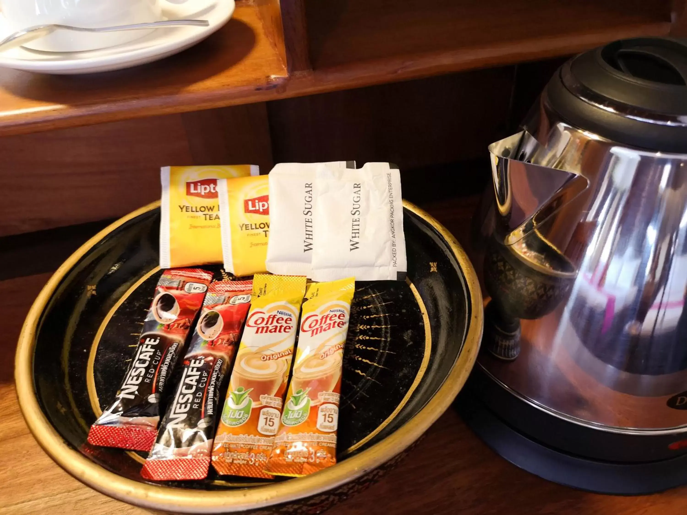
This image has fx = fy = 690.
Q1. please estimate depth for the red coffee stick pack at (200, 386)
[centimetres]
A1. I'd say 32.4 centimeters.

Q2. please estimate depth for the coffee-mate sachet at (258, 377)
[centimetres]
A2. I'd say 32.7 centimeters.

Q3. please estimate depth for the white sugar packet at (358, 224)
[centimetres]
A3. I'd say 37.5 centimeters.

